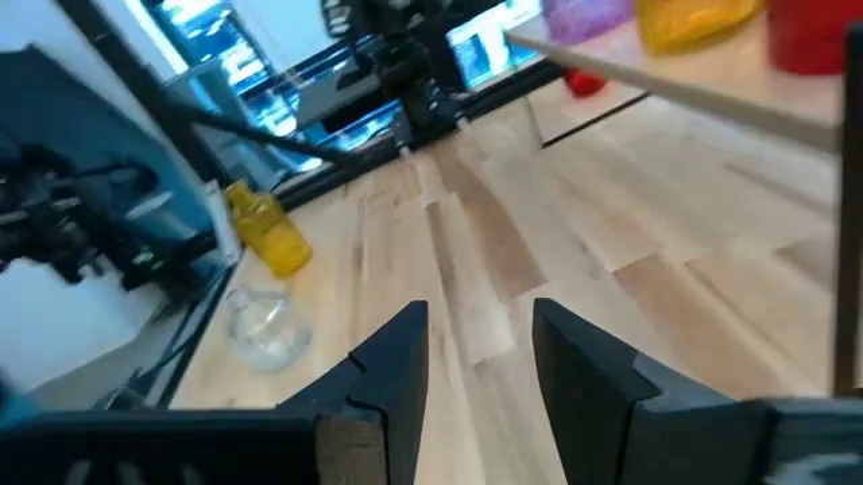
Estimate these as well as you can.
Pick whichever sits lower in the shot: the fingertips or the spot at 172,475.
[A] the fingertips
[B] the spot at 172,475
[B]
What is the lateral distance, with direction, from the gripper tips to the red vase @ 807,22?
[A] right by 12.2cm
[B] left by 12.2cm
[A]
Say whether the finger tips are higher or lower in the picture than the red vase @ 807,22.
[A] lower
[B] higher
[A]
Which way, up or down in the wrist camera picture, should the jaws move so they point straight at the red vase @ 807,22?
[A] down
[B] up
[B]
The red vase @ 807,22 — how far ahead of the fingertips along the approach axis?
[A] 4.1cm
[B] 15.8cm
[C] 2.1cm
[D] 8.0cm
[D]
